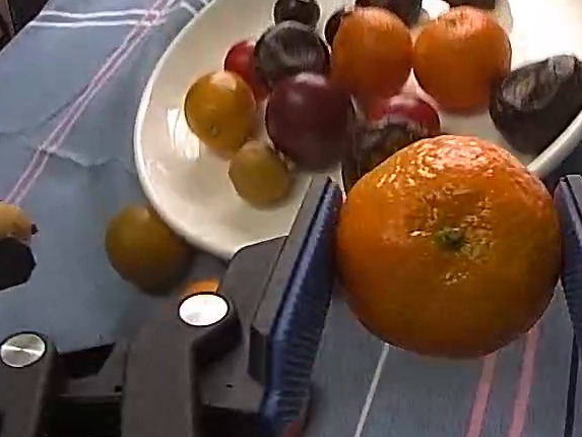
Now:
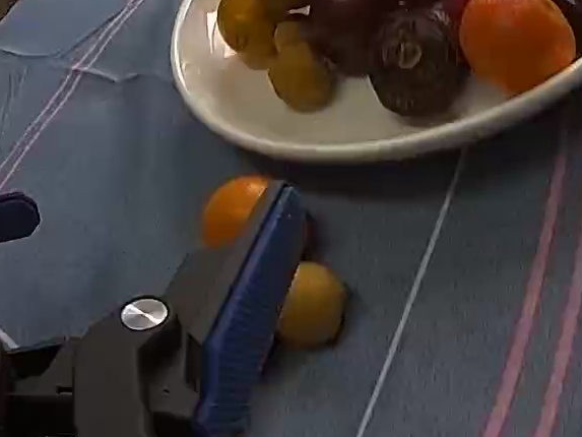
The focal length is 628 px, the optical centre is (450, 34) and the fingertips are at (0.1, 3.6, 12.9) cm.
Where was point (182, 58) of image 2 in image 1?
[145, 153]
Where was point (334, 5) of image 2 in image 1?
[290, 106]
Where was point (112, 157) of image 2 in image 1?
[82, 244]
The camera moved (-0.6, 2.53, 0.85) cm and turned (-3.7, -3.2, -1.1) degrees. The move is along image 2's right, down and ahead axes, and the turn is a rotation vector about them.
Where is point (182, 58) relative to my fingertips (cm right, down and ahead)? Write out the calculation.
In image 1: (145, 153)
Lens distortion: too large to triangulate
Estimated depth ~ 27.9 cm
Right of the camera ~ -12.7 cm
Down from the camera ~ 1.1 cm
From the fingertips = (right, down, depth) - fingertips = (-12.7, 1.1, 27.9) - (0.1, 3.6, 12.9) = (-12.8, -2.5, 15.0) cm
If I closed now, would that point be between the fingertips? no
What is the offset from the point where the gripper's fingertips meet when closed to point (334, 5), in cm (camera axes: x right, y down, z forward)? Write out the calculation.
In image 1: (290, 106)
Lens distortion: small
Without the rotation = (290, 106) rotated by (3.7, 3.2, 1.1) degrees = (327, 62)
Parallax in y = 62 - 5 = 57 px
Pixels from centre = 62 - 34 = 28 px
Depth = (focal length * move down - pixels from centre * move ahead) / parallax = (628 * 2.53 - 28 * 0.85) / 57 = (1588.84 - 23.8) / 57 = 1565.04 / 57 = 27.5 cm
Right of the camera = (x - centre x) * depth / focal length = (334 - 450) * 27.5 / 628 = -5.1 cm
Down from the camera = (y - centre y) * depth / focal length = (5 - 34) * 27.5 / 628 = -1.3 cm
From the fingertips = (right, down, depth) - fingertips = (-5.1, -1.3, 27.5) - (0.1, 3.6, 12.9) = (-5.2, -4.9, 14.6) cm
If I closed now, would that point be between the fingertips? no
